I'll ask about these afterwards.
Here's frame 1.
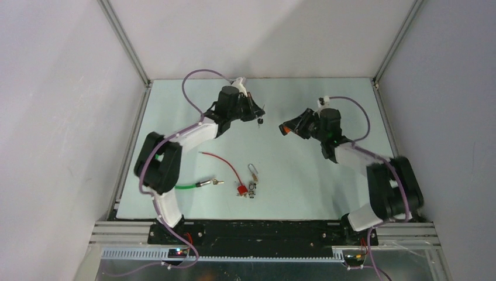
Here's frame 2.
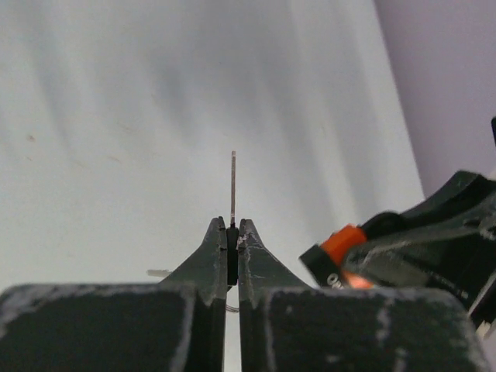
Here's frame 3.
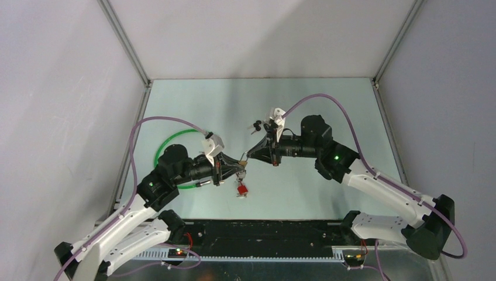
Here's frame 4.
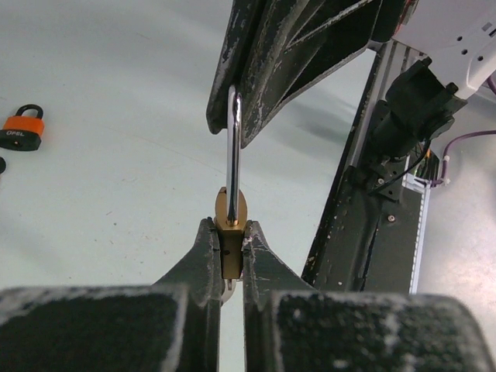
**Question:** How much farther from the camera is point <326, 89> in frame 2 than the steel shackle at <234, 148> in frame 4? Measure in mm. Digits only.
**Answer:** 345

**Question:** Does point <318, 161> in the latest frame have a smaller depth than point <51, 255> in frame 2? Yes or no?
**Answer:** no

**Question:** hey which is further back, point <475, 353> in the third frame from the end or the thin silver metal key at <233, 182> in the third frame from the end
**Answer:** thin silver metal key at <233, 182> in the third frame from the end

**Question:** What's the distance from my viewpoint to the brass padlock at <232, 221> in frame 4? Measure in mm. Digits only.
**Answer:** 126

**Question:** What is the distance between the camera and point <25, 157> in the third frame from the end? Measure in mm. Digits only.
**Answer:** 224

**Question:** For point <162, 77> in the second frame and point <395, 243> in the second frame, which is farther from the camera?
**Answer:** point <162, 77> in the second frame

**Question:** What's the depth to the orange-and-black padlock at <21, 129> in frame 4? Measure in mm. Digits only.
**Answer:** 404

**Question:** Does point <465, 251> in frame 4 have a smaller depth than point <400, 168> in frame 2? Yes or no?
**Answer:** yes

